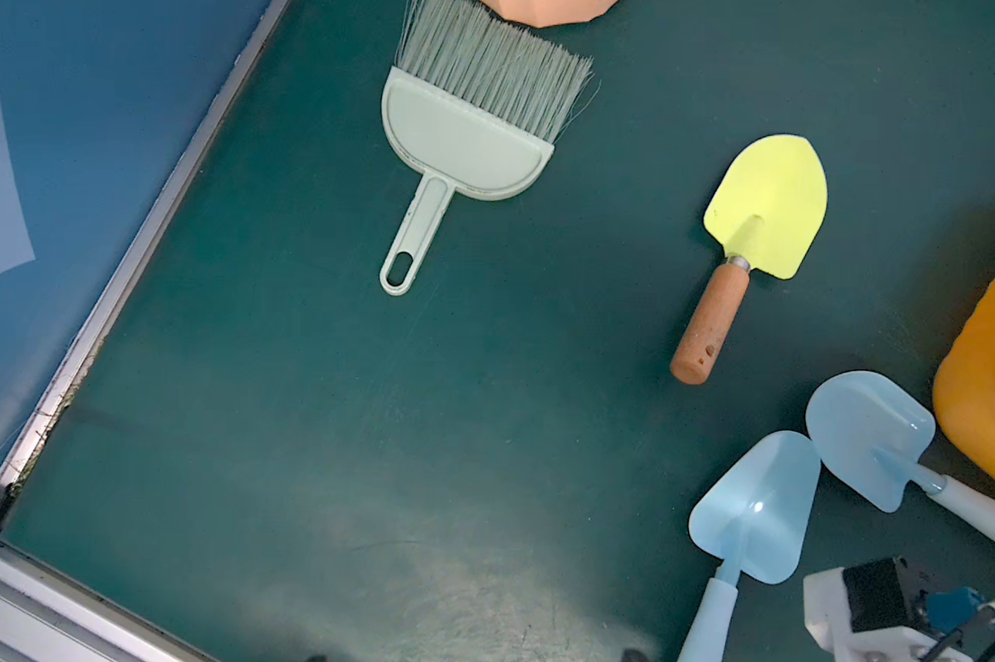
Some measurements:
Is the robot's tool lined up with the grey-green brush at x=467, y=124, allowing 2.5 cm of error?
A: Yes B: No
=> B
what depth is the grey-green brush at x=467, y=124 at
A: 52.3 cm B: 34.6 cm C: 22.8 cm
=> B
